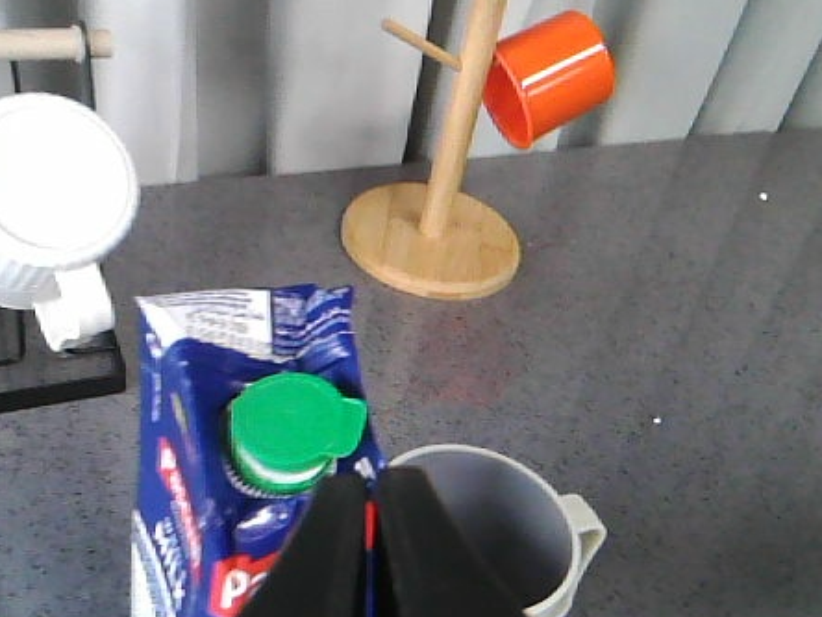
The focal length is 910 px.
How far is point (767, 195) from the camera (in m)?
0.79
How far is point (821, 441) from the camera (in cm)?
55.2
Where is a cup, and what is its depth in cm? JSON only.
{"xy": [36, 201], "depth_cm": 38.1}
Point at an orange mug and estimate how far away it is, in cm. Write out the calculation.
Pixel: (550, 73)
Edge pixels: (487, 110), (602, 40)
Span in the image = √((602 − 487)² + (110 − 40)²) = 135 px
Real span ≈ 8.6 cm
Distance from the camera = focal length × real span / span in the image = 910 × 8.6 / 135 = 58.0 cm
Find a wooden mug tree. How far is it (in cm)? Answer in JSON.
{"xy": [426, 239], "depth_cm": 64.6}
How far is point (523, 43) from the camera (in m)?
0.58
